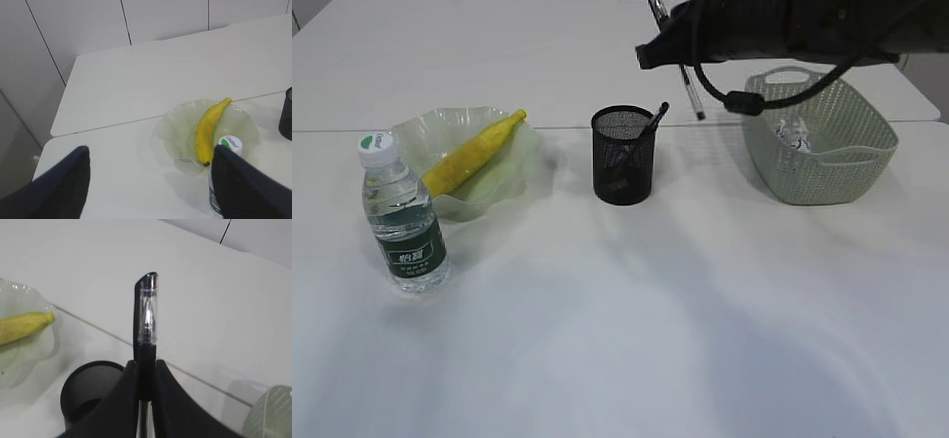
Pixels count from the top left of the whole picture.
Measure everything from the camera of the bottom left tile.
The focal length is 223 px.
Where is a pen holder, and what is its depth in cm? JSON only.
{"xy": [90, 394], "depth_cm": 30.2}
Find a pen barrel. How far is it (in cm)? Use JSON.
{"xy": [147, 317], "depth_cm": 10.9}
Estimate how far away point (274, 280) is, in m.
0.693
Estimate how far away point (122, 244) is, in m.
0.678
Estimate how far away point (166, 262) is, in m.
0.656
